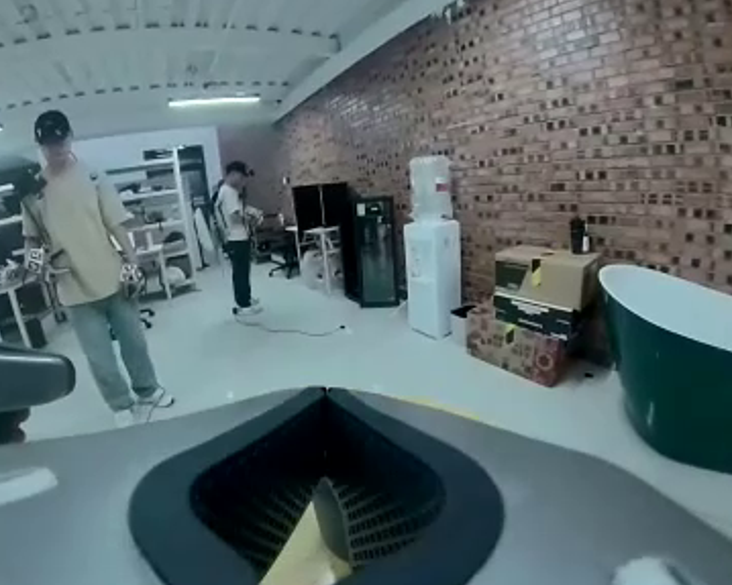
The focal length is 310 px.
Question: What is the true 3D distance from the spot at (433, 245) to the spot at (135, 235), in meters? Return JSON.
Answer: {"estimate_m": 3.46}

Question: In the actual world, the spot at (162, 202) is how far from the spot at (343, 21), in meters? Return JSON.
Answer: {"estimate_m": 3.31}

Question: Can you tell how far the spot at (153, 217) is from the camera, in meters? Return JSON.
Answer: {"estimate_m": 3.54}

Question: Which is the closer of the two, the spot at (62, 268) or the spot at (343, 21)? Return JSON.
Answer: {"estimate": "spot at (62, 268)"}

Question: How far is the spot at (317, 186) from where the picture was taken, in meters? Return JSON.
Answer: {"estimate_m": 3.02}

